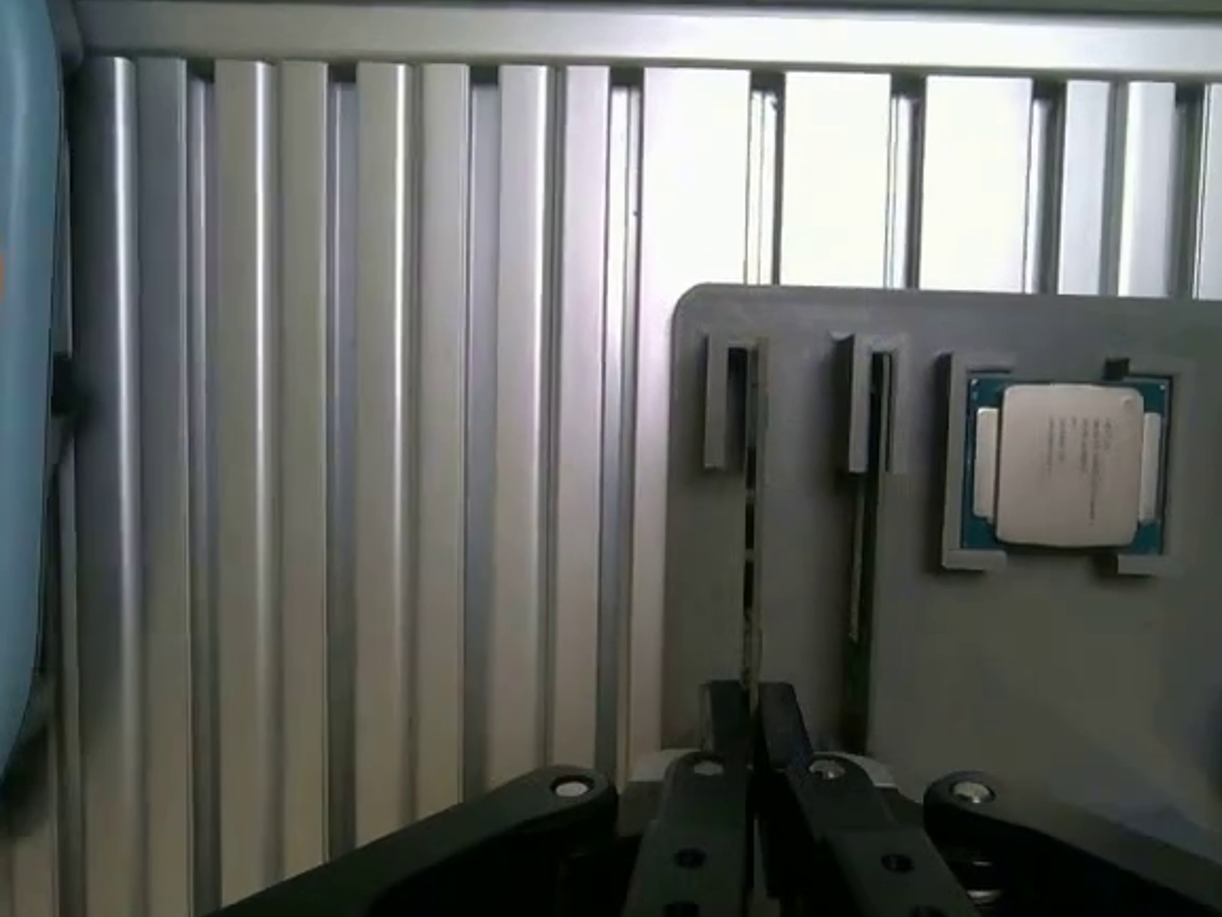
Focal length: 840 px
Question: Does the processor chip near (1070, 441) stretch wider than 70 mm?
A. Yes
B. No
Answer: B. No

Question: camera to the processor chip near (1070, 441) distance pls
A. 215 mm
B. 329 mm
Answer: A. 215 mm

